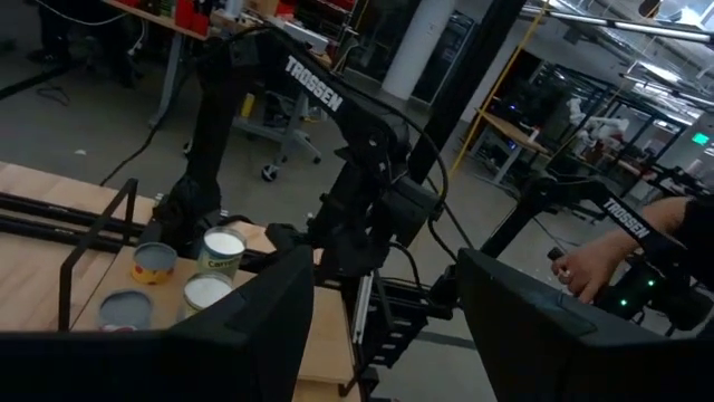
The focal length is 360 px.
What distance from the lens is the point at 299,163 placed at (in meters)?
3.268

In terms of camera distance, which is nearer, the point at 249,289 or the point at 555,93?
the point at 249,289

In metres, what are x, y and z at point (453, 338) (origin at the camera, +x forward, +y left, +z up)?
(2.186, -0.572, -0.816)

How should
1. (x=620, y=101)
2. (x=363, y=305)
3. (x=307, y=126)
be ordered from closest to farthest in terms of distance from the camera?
(x=363, y=305)
(x=307, y=126)
(x=620, y=101)

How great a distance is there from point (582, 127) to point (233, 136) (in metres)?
4.056

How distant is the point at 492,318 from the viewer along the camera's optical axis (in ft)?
0.276

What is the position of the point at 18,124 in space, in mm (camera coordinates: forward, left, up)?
(2136, 2035, 477)

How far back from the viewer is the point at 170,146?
261.7cm

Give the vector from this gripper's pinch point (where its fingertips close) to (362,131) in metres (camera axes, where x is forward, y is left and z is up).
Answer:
(0.326, 0.007, 0.107)

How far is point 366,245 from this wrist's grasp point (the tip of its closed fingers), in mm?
369

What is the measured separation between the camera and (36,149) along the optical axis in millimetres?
2031

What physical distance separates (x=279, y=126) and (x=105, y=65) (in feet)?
5.028

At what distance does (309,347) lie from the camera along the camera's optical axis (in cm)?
59.8

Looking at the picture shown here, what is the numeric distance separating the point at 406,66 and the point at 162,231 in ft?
17.078

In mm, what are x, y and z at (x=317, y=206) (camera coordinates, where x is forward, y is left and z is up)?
(2792, 323, -12)

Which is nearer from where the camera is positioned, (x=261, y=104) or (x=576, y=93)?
(x=261, y=104)

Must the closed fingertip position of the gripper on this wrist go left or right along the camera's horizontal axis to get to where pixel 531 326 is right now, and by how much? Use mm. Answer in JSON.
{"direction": "right", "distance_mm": 23}

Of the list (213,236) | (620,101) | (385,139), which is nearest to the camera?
(385,139)

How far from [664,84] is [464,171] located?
8.457 ft

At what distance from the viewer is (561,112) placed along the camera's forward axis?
15.165 feet

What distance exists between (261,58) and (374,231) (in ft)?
0.884

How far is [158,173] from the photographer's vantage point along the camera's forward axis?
2.308 metres

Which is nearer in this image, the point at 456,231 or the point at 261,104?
the point at 261,104

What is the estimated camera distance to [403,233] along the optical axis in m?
0.456

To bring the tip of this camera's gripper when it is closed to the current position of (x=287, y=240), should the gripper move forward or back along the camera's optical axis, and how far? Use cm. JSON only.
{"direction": "forward", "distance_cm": 34.8}

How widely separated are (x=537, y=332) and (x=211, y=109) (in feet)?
1.797

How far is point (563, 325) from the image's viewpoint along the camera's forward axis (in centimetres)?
6.2
